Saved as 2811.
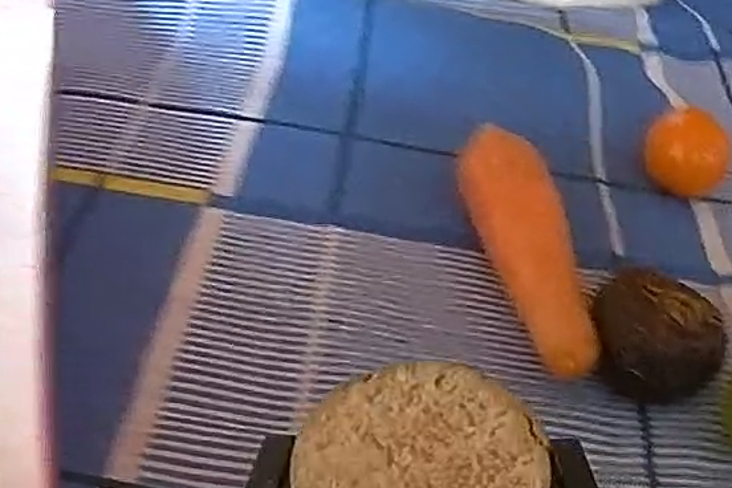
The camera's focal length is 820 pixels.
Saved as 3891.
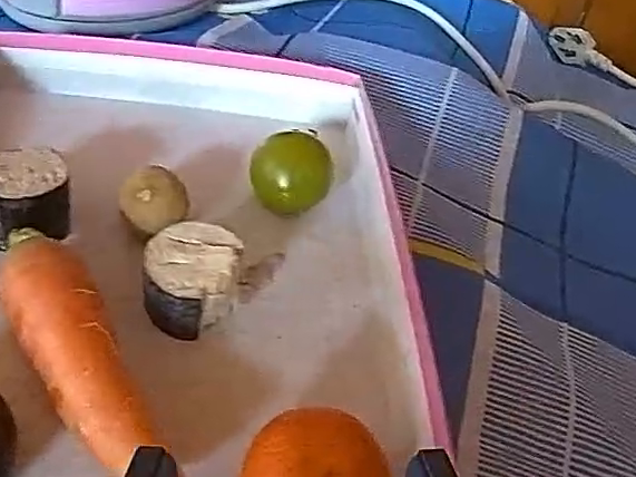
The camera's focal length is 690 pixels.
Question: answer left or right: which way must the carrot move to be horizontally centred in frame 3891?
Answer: right

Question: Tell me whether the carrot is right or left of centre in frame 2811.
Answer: right

